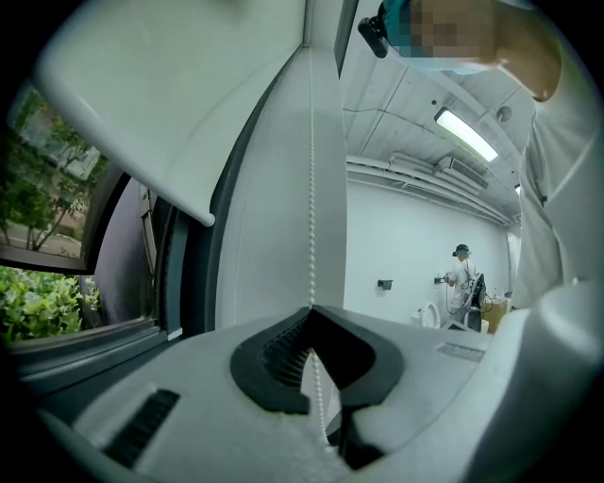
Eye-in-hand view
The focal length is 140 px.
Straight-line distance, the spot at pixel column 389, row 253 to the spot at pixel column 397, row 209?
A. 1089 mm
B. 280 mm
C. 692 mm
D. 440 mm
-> C
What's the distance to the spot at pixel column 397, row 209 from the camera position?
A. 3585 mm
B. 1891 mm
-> B
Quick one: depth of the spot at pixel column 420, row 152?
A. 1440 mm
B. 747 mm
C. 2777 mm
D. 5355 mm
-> A
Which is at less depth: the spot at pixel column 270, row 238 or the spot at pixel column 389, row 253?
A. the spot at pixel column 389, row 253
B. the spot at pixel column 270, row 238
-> B
